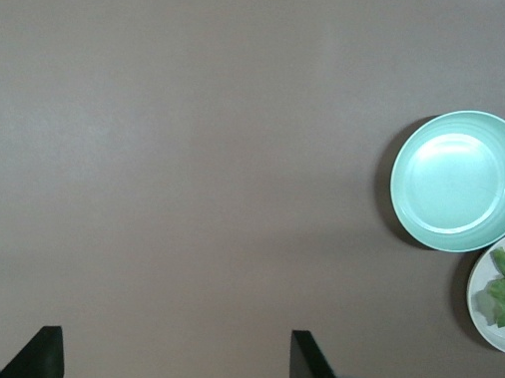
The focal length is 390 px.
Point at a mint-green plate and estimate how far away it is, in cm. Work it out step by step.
Pixel: (456, 182)
Edges: (454, 112), (454, 251)
Size in the image = 251 - 112 = 139 px
Real size: about 19.8 cm
Depth = focal length * real size / size in the image = 390 * 19.8 / 139 = 55.6 cm
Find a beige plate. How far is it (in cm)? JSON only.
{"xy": [483, 308], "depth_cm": 57.4}
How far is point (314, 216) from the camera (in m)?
0.571
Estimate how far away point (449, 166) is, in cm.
55.2
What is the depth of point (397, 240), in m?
0.574
